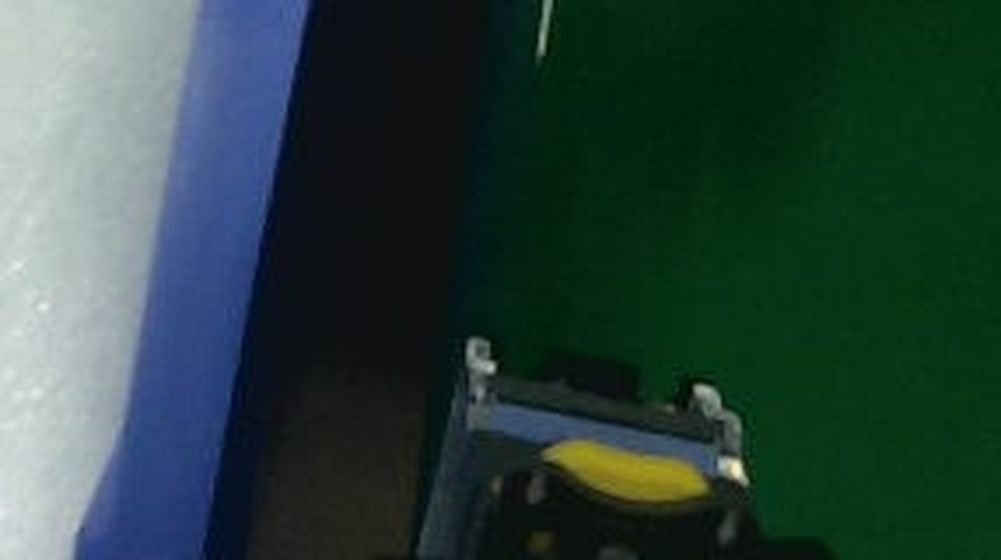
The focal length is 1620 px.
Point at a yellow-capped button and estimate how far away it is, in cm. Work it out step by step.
Position in the image: (645, 477)
Endpoints: (543, 457), (707, 492)
Span in the image = √((707 - 543)² + (492 - 457)²) = 168 px
Physical span ≈ 1.7 cm
Distance from the camera = focal length · physical span / span in the image = 1620 · 1.7 / 168 = 16.4 cm
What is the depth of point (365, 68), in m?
0.320
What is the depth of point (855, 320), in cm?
26.0
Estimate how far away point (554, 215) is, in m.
0.255
